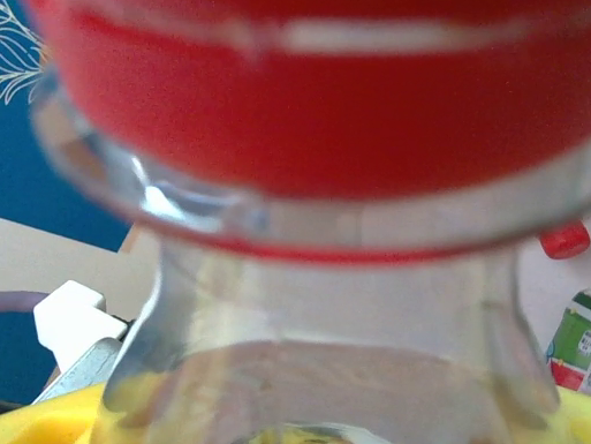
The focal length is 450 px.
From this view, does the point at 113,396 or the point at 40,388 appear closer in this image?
the point at 113,396

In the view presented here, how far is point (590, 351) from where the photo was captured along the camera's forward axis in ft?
0.802

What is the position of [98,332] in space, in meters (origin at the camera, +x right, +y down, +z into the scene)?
(-0.060, 0.034, 0.140)

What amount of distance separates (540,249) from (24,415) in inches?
14.06

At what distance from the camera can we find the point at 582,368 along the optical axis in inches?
9.62

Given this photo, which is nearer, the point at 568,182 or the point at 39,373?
the point at 568,182

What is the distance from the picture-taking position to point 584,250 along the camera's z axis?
31.8cm

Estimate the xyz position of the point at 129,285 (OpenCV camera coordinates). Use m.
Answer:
(-0.256, 0.098, 0.714)

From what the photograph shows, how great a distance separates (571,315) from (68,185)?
592 millimetres

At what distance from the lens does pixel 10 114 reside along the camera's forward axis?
0.550 meters

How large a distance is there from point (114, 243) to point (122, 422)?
648 millimetres

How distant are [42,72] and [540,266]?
568 mm

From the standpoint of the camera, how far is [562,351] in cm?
25.5

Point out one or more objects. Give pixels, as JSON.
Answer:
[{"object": "cap", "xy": [336, 68]}]

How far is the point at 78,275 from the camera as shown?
671 millimetres

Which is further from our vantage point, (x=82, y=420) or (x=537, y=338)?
(x=537, y=338)

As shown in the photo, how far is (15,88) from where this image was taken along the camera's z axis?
0.541m

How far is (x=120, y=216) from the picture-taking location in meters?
0.662
